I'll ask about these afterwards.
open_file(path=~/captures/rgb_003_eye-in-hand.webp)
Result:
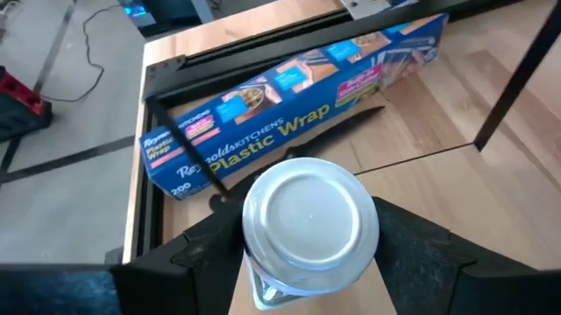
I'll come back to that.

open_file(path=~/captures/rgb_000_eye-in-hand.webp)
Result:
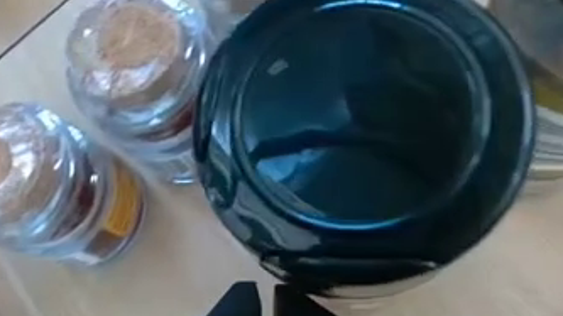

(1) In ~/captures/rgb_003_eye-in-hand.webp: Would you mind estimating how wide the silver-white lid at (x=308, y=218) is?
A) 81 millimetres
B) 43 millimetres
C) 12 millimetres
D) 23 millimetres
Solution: B
